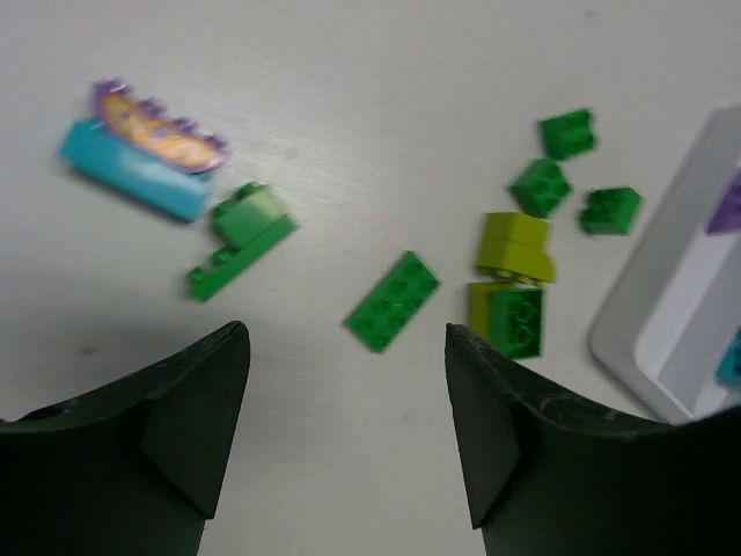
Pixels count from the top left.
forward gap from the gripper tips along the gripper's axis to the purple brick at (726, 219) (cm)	22.6
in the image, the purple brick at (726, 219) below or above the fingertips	above
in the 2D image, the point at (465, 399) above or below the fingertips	below
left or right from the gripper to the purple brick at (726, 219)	right
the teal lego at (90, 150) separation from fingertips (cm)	14.8
